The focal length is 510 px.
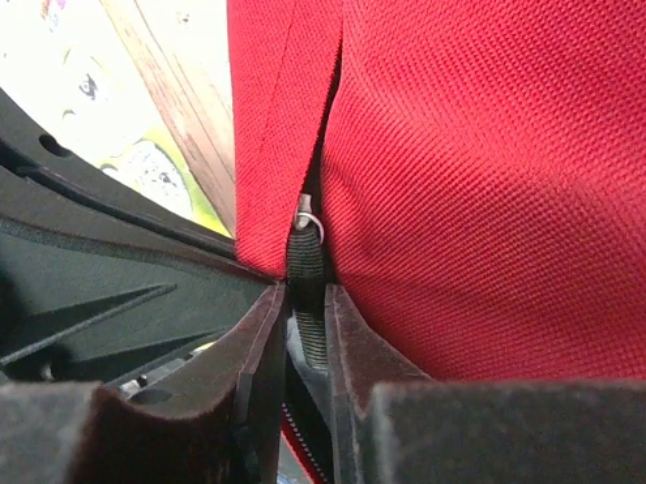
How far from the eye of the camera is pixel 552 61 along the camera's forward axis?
0.10 metres

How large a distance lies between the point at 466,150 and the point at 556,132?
0.02 m

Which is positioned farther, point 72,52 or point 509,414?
point 72,52

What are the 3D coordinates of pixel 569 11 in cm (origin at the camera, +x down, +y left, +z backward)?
(-4.4, -4.7, -9.5)

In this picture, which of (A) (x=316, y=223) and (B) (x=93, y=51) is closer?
(A) (x=316, y=223)

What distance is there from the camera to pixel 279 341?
0.391 ft

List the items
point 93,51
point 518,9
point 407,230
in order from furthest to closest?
point 93,51 > point 407,230 > point 518,9

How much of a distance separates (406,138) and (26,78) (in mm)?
249

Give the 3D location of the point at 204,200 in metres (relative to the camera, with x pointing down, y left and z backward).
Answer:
(-0.017, 0.048, -0.207)

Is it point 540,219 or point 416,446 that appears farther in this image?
point 540,219

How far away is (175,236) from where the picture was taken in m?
0.14

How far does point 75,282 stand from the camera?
0.14 meters

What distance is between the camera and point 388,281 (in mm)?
134

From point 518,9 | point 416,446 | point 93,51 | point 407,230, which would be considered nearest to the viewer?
point 416,446

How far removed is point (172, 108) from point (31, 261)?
0.09 m

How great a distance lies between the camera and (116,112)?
0.742ft

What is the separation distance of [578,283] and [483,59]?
50 millimetres

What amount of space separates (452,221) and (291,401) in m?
0.07

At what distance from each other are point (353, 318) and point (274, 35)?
7.5cm

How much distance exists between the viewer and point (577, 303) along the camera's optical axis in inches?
4.16

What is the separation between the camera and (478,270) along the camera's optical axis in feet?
0.38

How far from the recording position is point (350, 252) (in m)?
0.14

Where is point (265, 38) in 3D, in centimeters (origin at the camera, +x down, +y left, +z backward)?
(-5.4, 1.5, -13.4)
